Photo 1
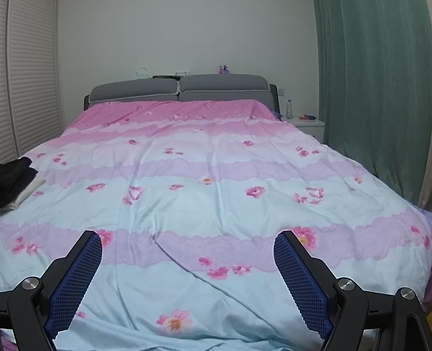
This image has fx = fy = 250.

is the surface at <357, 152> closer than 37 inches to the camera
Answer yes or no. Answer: No
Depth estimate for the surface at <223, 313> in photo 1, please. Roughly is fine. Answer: 14 inches
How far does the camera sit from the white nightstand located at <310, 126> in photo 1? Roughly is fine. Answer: 95 inches
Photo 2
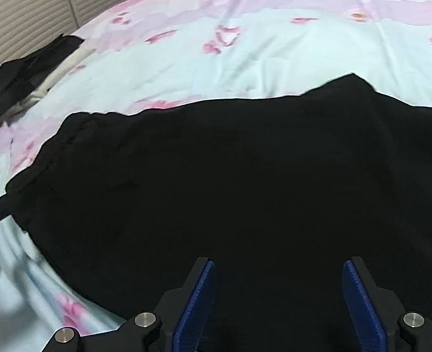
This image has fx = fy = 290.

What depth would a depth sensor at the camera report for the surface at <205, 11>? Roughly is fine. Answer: 23 inches
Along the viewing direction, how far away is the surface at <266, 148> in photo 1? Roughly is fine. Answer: 42 inches
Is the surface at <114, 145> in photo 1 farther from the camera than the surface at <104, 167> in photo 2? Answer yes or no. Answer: Yes
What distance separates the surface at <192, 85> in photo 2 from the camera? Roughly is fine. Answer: 15 inches
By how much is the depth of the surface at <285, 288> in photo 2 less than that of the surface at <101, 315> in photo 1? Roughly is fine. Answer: 7 inches
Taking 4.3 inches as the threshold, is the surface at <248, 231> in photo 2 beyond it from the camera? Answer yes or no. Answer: Yes
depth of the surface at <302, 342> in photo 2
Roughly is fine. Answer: 6 inches
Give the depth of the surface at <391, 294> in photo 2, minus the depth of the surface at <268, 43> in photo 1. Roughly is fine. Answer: -88 inches
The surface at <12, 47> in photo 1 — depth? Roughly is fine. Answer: 51 inches
